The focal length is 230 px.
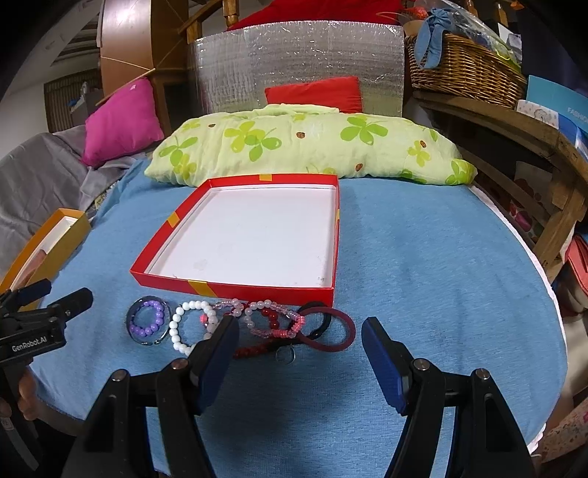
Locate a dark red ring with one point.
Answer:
[333, 333]

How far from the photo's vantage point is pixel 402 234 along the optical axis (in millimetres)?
303

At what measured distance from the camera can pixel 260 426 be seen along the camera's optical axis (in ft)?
0.471

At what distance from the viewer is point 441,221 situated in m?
0.327

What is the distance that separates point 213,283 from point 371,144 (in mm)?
393

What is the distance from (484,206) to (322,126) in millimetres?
411

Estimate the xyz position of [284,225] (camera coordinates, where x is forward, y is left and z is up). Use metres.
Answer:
(0.322, 0.020, 0.049)

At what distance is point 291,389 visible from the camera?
167mm

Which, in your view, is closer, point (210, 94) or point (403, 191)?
point (403, 191)

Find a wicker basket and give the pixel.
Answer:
(467, 66)

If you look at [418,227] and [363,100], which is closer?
[418,227]

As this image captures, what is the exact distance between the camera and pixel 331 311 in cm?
20.8

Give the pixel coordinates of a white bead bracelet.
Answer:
[191, 327]

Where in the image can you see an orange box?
[55,239]

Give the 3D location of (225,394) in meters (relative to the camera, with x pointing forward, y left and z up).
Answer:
(0.163, 0.063, -0.118)

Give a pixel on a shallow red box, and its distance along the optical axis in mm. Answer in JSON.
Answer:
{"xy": [235, 285], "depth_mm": 211}

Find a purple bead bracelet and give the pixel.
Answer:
[149, 319]

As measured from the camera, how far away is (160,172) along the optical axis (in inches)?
17.97

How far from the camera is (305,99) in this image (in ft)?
2.530

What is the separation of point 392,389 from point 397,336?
135 mm

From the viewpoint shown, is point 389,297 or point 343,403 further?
point 389,297

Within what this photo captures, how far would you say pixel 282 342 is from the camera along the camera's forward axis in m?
0.194

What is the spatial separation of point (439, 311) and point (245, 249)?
0.246 metres
